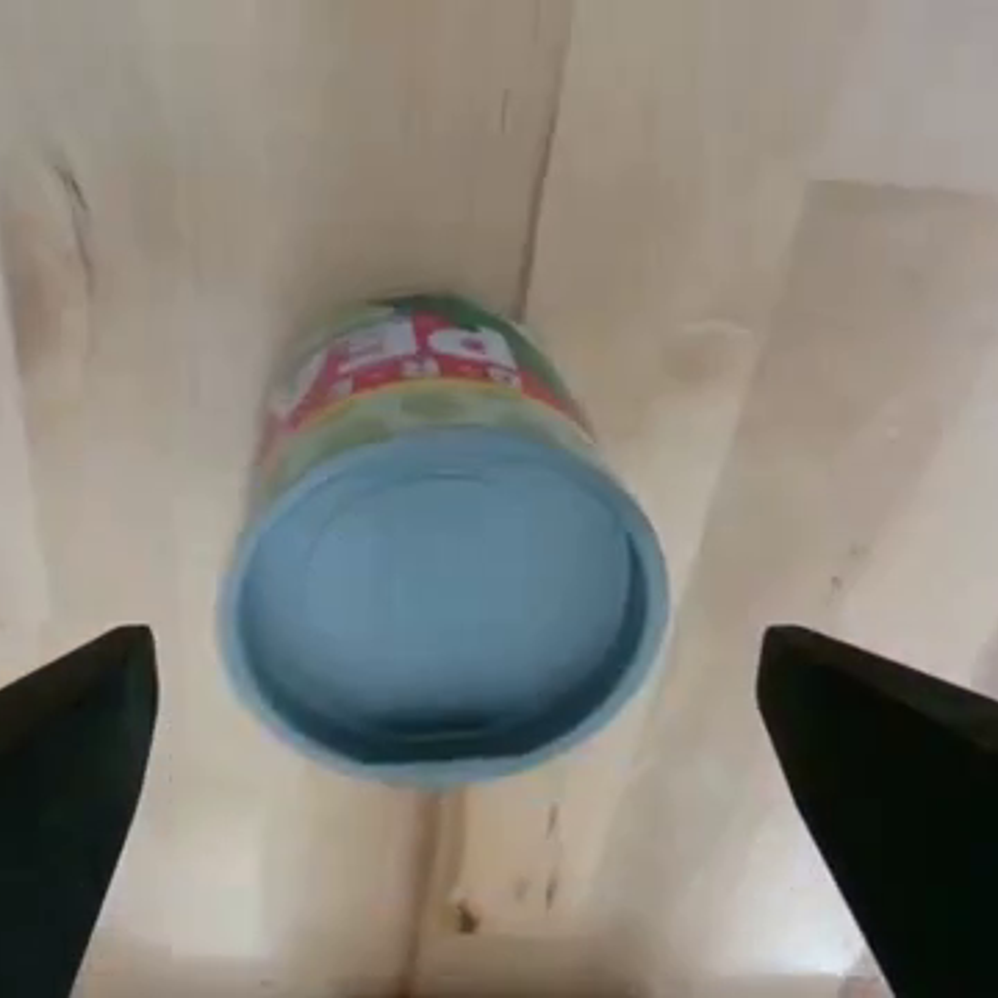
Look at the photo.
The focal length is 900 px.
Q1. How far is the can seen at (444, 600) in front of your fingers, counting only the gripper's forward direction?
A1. 21 millimetres

